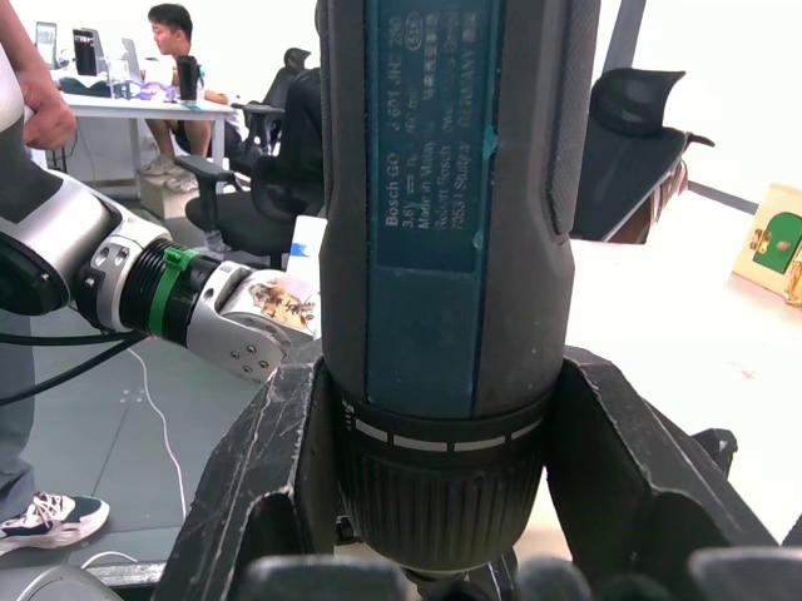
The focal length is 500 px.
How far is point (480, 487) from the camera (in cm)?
7.5
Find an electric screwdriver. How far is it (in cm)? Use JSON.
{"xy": [455, 99], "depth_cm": 5.8}
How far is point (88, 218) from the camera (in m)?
0.278
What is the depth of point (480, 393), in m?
0.068
